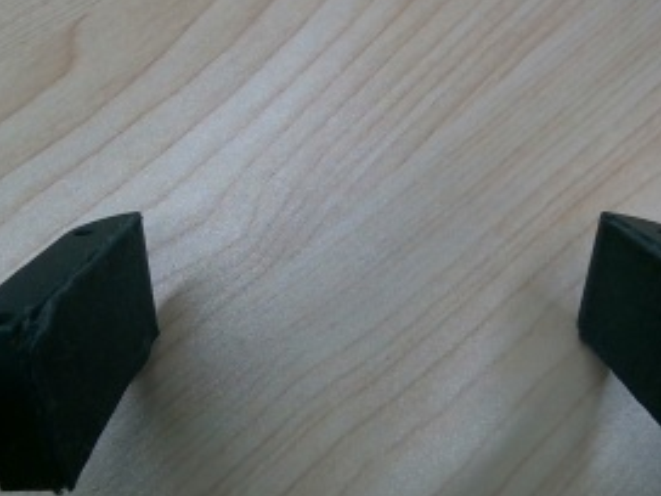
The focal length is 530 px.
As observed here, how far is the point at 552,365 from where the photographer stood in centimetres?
9.9

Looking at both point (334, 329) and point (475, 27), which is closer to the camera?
point (334, 329)

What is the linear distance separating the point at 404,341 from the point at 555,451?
33 mm

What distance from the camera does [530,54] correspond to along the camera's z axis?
0.426 feet

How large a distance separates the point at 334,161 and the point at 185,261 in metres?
0.04

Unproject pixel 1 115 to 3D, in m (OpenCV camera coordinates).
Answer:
(-0.075, -0.030, 0.121)

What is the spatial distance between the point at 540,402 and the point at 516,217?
3.8 centimetres

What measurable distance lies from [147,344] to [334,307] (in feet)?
0.12

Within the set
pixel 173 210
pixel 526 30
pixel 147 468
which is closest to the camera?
pixel 147 468

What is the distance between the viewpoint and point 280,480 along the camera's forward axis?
9.0 centimetres

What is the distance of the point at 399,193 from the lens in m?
0.11

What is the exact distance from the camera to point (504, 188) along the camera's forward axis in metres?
0.11

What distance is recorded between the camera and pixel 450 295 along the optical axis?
0.10m

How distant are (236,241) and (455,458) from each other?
59mm

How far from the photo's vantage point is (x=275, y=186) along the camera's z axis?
114mm

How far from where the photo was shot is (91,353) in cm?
7.1

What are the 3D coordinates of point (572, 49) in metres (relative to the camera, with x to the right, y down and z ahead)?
(0.060, -0.049, 0.131)

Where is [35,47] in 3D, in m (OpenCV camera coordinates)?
(-0.071, -0.049, 0.129)

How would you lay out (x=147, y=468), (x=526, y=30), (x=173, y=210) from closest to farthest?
(x=147, y=468), (x=173, y=210), (x=526, y=30)

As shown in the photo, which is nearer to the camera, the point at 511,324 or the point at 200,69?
the point at 511,324

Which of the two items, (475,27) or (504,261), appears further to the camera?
(475,27)

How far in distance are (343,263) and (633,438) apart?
62 mm

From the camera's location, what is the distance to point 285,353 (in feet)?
0.33
